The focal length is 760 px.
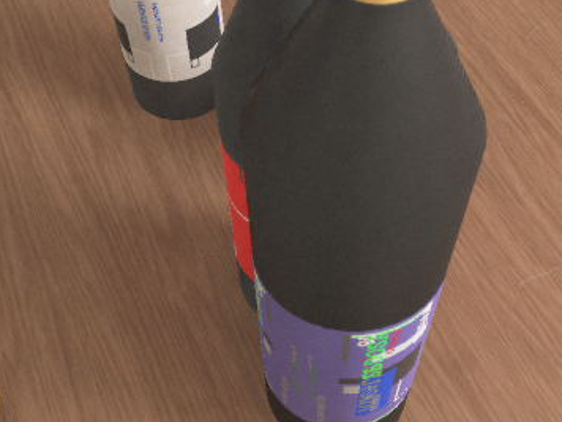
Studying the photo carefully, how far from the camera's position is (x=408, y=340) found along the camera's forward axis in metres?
0.335

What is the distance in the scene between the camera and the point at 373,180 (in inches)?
9.51

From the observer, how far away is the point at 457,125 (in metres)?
0.247

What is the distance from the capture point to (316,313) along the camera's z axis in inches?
11.98

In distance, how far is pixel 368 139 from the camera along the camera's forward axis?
0.236 meters

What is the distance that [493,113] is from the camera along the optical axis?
0.591m

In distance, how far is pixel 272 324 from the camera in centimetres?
34.3
